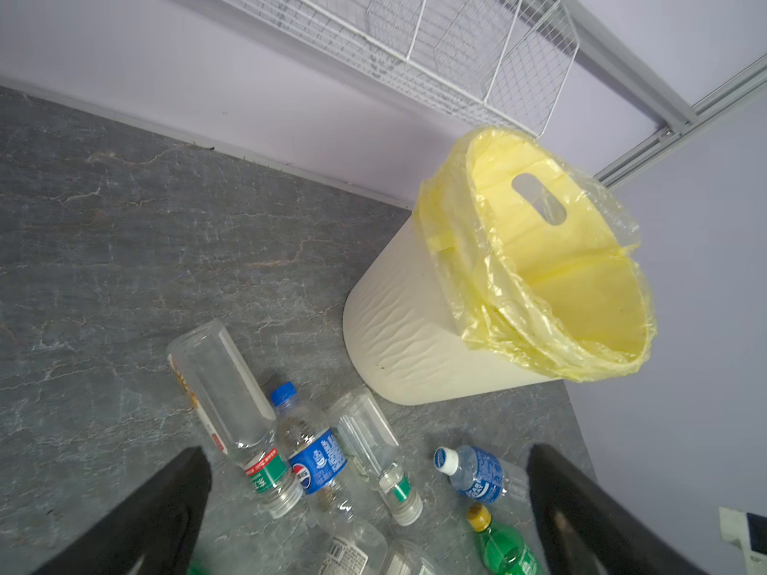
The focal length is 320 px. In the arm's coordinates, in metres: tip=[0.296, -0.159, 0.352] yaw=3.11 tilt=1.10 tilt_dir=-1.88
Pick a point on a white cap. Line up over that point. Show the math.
White cap: at (447, 456)
Going straight down, the gripper lands at: (205, 494)
Gap right in the picture ~ 0.299 m
Gap up in the picture ~ 0.041 m
Picture right, in the arm's axes = (cos(yaw), sin(yaw)) = (cos(3.11), sin(3.11)) = (-1.000, 0.032)
Picture up, in the arm's axes = (-sin(yaw), cos(yaw)) = (-0.032, -1.000)
Move = gap right * picture right + gap up * picture up = 0.299 * (-1.000, 0.032) + 0.041 * (-0.032, -1.000) = (-0.300, -0.031) m
New position = tip + move = (0.296, -0.159) + (-0.300, -0.031) = (-0.004, -0.190) m
Distance to move = sqrt((-0.300)**2 + (-0.031)**2) = 0.302 m
Lined up already (within 0.02 m)? 0.302 >= 0.02, so no
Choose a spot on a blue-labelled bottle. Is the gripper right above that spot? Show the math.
Blue-labelled bottle: at (485, 477)
Going straight down, the gripper lands at: (205, 494)
Gap right in the picture ~ 0.347 m
Gap up in the picture ~ 0.017 m
Picture right, in the arm's axes = (cos(yaw), sin(yaw)) = (cos(3.11), sin(3.11)) = (-1.000, 0.032)
Picture up, in the arm's axes = (-sin(yaw), cos(yaw)) = (-0.032, -1.000)
Move = gap right * picture right + gap up * picture up = 0.347 * (-1.000, 0.032) + 0.017 * (-0.032, -1.000) = (-0.348, -0.006) m
New position = tip + move = (0.296, -0.159) + (-0.348, -0.006) = (-0.052, -0.165) m
Distance to move = sqrt((-0.348)**2 + (-0.006)**2) = 0.348 m
Lined up (within 0.02 m)? 0.348 >= 0.02, so no
